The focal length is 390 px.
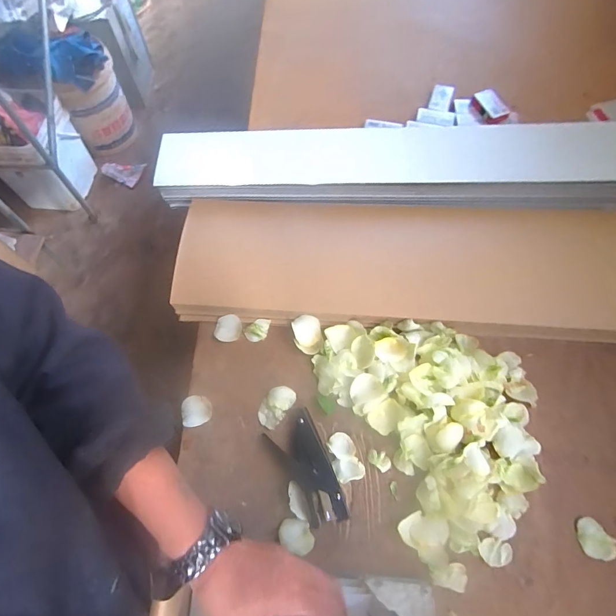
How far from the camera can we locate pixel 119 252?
1.497 metres

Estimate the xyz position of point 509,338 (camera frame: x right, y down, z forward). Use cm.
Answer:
(30.1, 5.2, 62.1)

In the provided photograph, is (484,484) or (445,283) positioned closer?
(484,484)

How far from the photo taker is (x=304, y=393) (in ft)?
1.897

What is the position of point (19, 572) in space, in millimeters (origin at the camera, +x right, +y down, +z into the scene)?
(-148, 135, 171)

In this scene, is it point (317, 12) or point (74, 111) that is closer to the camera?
point (317, 12)

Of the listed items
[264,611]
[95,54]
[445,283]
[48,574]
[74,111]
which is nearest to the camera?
[48,574]

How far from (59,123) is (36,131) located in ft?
0.305

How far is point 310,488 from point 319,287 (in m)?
0.294

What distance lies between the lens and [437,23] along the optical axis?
96.7 centimetres

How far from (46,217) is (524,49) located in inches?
66.74

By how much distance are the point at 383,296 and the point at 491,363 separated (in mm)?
181

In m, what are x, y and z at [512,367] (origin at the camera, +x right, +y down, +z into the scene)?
(0.294, 0.092, 0.592)

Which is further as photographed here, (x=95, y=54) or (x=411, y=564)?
(x=95, y=54)

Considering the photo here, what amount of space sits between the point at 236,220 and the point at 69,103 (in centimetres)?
137.3

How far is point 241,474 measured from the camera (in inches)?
20.66

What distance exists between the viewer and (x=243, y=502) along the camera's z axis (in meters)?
0.505

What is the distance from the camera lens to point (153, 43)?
2.000 meters

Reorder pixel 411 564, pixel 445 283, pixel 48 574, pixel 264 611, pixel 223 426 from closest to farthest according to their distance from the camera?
pixel 48 574 < pixel 264 611 < pixel 411 564 < pixel 223 426 < pixel 445 283

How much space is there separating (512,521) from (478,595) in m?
0.102

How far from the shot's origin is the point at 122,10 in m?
1.631

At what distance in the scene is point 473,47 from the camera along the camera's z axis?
939 mm

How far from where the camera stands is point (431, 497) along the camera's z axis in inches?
19.64
